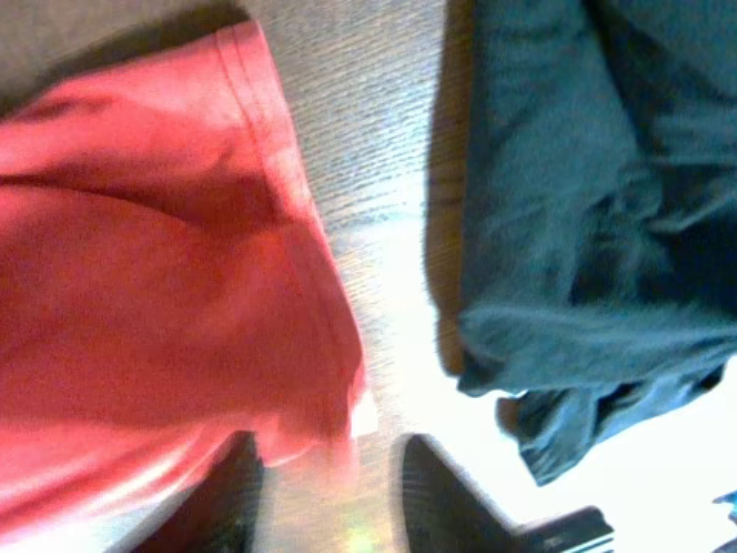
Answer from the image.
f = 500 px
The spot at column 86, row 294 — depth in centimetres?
The spot at column 86, row 294 sits 17 cm from the camera.
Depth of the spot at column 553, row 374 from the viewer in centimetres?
From the look of it, the spot at column 553, row 374 is 24 cm from the camera.
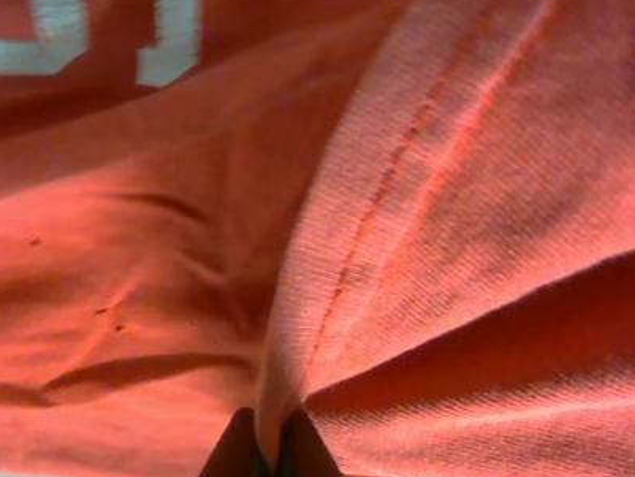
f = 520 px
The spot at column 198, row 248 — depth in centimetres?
The spot at column 198, row 248 sits 13 cm from the camera.
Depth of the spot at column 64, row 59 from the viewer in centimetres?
From the look of it, the spot at column 64, row 59 is 10 cm from the camera.
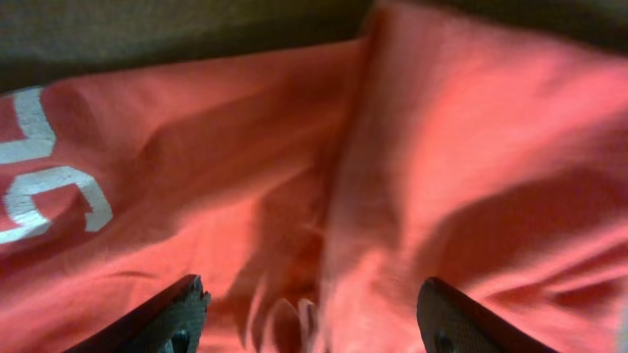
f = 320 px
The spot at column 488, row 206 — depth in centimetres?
The spot at column 488, row 206 sits 13 cm from the camera.
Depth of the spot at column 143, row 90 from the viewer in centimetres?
From the look of it, the spot at column 143, row 90 is 10 cm from the camera.
